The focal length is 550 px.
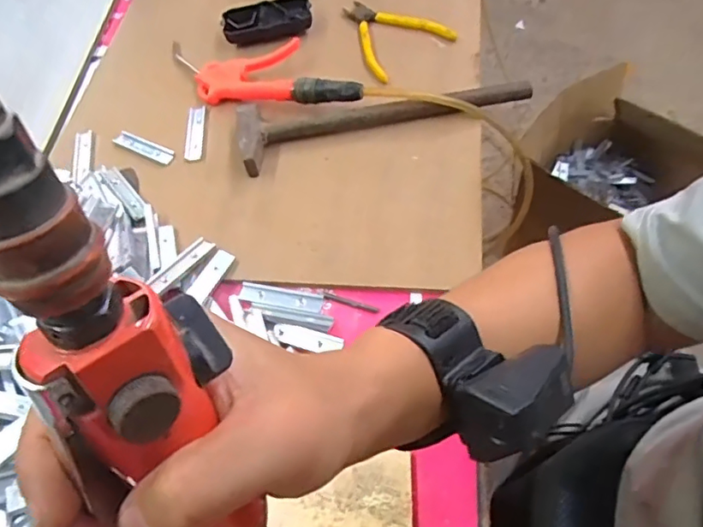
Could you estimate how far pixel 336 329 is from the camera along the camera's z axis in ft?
1.57

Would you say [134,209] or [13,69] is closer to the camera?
[134,209]

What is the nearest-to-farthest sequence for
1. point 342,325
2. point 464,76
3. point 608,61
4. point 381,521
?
1. point 381,521
2. point 342,325
3. point 464,76
4. point 608,61

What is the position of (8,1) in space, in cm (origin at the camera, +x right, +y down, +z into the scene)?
(-44.8, -34.3, 71.7)

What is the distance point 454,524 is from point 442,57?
0.49 meters

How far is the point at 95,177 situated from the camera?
0.57m

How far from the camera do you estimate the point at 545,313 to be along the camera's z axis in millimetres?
300

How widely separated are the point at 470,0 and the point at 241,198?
1.249 ft

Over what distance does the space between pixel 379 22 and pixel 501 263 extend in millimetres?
438

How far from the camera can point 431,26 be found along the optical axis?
2.133 feet

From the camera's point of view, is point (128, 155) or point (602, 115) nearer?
point (128, 155)

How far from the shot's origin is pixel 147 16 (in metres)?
0.72

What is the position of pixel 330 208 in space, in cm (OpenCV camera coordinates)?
(-2.0, -5.5, 54.3)

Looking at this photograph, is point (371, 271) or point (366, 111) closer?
point (371, 271)

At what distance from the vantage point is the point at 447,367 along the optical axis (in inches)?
10.39

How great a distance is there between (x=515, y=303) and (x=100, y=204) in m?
0.42

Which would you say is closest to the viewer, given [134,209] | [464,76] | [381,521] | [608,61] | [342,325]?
[381,521]

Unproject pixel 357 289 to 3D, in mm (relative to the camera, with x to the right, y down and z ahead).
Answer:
(5, 23, 494)

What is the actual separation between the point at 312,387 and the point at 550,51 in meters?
1.53

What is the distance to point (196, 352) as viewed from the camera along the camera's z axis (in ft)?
0.58

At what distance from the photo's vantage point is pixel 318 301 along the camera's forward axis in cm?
49.4

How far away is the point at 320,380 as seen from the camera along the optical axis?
223 mm

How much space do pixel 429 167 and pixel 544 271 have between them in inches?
9.68
